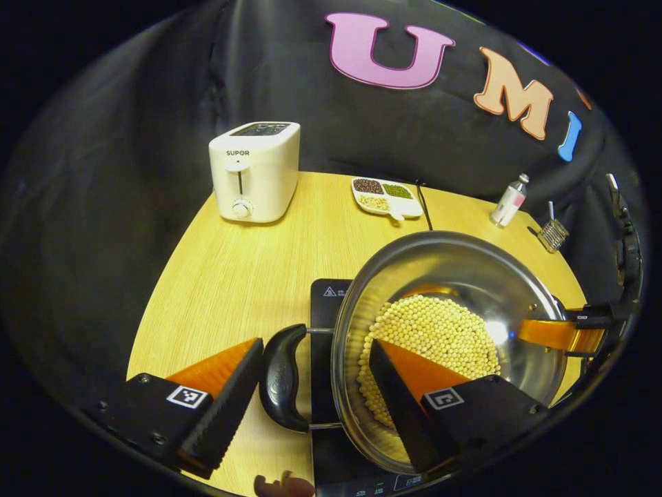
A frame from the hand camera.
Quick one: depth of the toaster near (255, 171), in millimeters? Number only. 288
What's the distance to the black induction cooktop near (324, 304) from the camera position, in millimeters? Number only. 219
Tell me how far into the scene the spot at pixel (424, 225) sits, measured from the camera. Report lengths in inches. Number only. 17
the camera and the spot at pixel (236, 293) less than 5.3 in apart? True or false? False
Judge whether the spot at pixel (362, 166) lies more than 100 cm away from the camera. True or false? False
